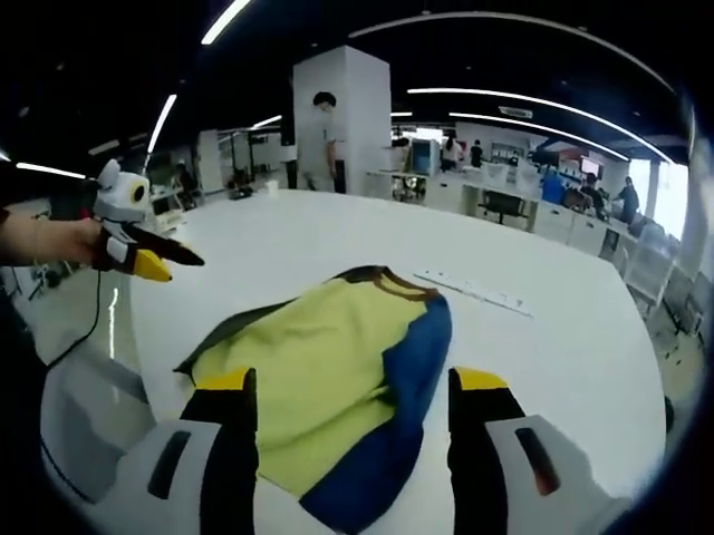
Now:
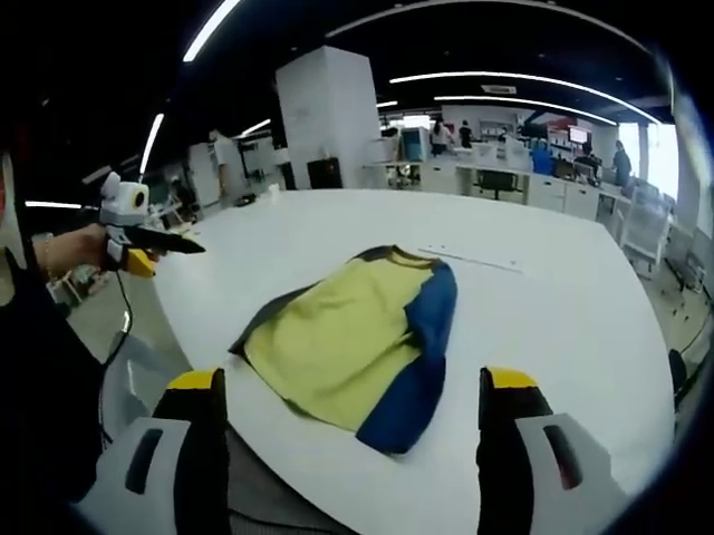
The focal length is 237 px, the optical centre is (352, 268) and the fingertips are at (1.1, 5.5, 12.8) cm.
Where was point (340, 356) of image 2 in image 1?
[298, 400]
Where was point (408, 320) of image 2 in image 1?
[386, 370]
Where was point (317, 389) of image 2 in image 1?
[264, 438]
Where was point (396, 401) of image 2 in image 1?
[355, 472]
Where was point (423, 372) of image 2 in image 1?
[392, 441]
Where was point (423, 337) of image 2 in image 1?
[400, 395]
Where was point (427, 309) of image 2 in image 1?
[412, 357]
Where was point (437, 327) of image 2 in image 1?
[420, 384]
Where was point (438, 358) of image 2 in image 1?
[414, 426]
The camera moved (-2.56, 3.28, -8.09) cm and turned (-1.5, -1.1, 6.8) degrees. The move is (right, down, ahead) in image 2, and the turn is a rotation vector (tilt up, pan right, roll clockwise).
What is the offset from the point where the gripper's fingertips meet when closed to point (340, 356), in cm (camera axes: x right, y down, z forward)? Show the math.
Same point in image 1: (298, 400)
Lens distortion: too large to triangulate
Depth by eye ≈ 34.5 cm
Right of the camera ≈ -1.8 cm
Down from the camera ≈ 13.5 cm
Offset = (right, down, depth) - fingertips = (-1.8, 13.5, 34.5) - (1.1, 5.5, 12.8) = (-2.9, 8.0, 21.7) cm
Between the fingers? no
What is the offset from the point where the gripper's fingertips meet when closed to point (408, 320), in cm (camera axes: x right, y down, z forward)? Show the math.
Same point in image 1: (386, 370)
Lens distortion: too large to triangulate
Depth by eye ≈ 35.5 cm
Right of the camera ≈ 8.8 cm
Down from the camera ≈ 8.1 cm
Offset = (right, down, depth) - fingertips = (8.8, 8.1, 35.5) - (1.1, 5.5, 12.8) = (7.7, 2.6, 22.7) cm
Between the fingers? no
